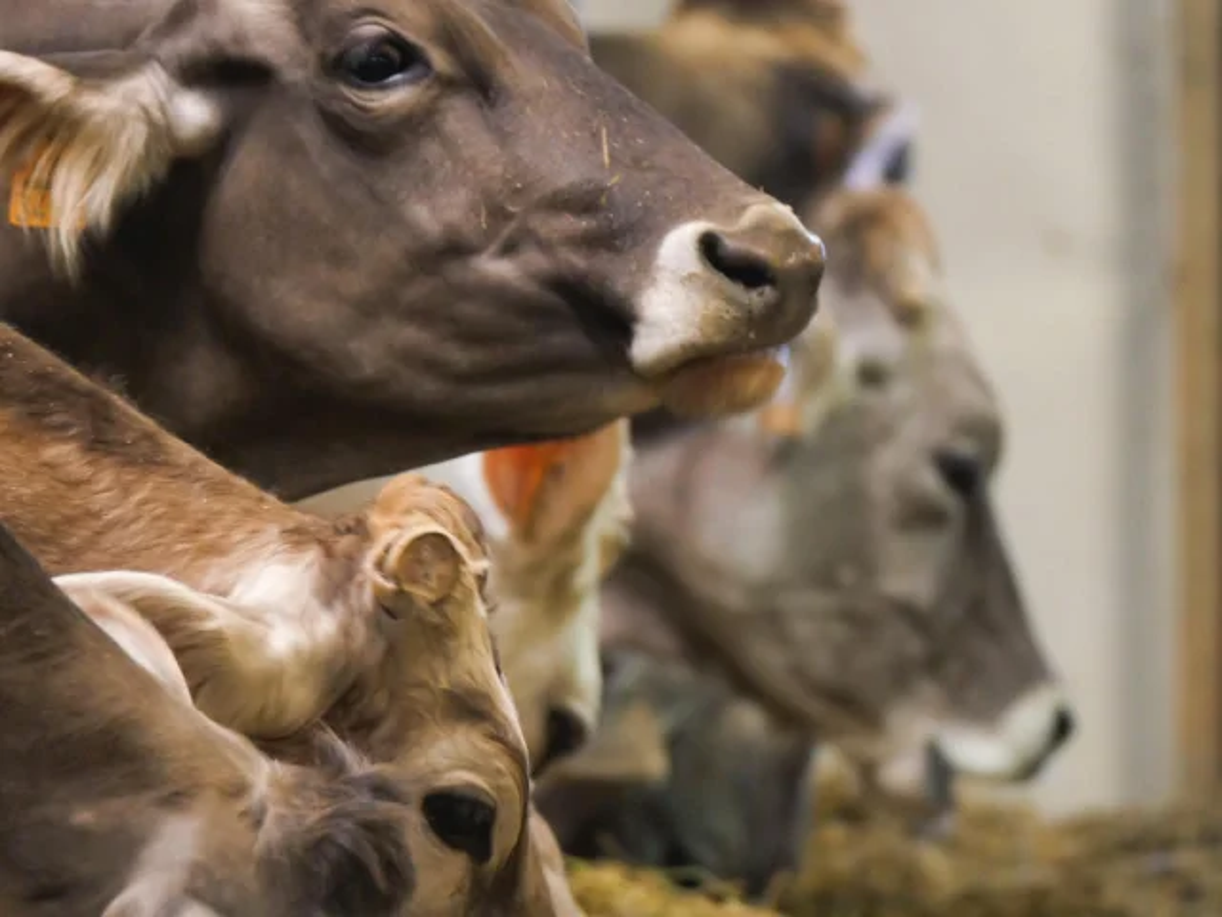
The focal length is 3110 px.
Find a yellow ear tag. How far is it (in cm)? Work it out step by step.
Location: (33, 201)
Edge pixels: (18, 170), (46, 228)
Apparent size = sqrt((46 - 18)^2 + (228 - 170)^2) = 64 px
Real size ≈ 4.5 cm
Depth = focal length * real size / apparent size = 3110 * 4.5 / 64 = 218.7 cm
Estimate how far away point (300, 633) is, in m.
1.699
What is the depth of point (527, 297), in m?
2.231
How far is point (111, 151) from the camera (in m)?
2.182
